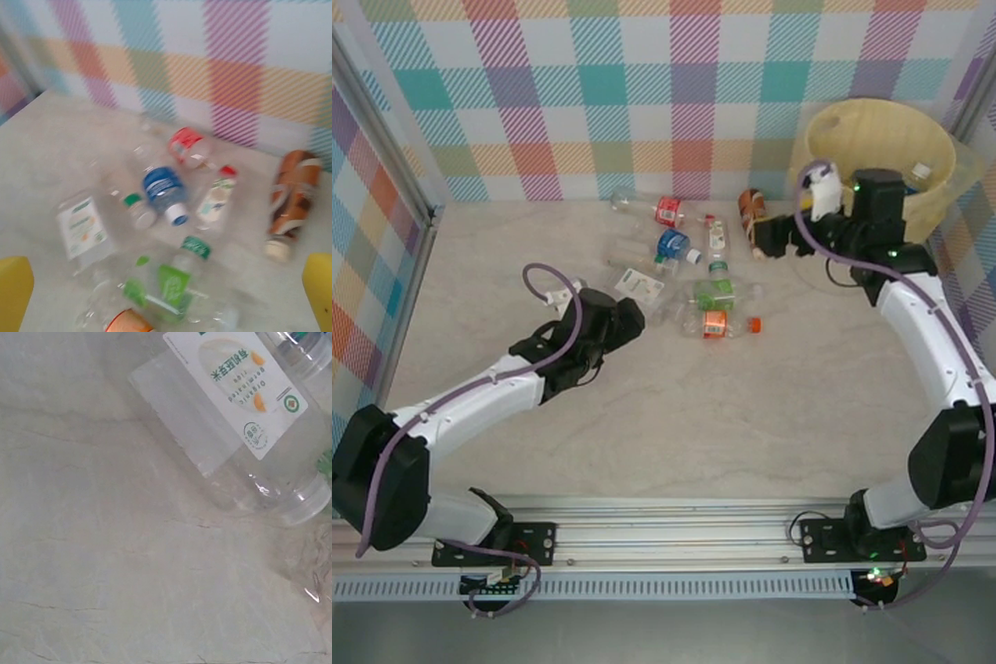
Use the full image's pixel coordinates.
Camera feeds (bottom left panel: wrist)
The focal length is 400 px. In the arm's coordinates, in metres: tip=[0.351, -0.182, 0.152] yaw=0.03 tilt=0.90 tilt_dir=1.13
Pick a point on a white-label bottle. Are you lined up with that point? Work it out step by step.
White-label bottle: at (238, 387)
Where the gripper would land if lowered straight down: (50, 607)
Offset right in the picture ≈ 0.083 m
Offset up in the picture ≈ 0.119 m
Picture right, in the arm's axes = (cos(yaw), sin(yaw)) = (cos(0.03), sin(0.03)) = (1.000, 0.030)
Picture up, in the arm's axes = (-sin(yaw), cos(yaw)) = (-0.030, 1.000)
Move = offset right · picture right + offset up · picture up = 0.083 · (1.000, 0.030) + 0.119 · (-0.030, 1.000) = (0.079, 0.121) m
Goal = tip + move = (0.351, -0.182) + (0.079, 0.121) = (0.430, -0.061) m
Length of the move = √(0.079² + 0.121²) = 0.145 m
Lined up (within 0.02 m)? 0.145 ≥ 0.02, so no
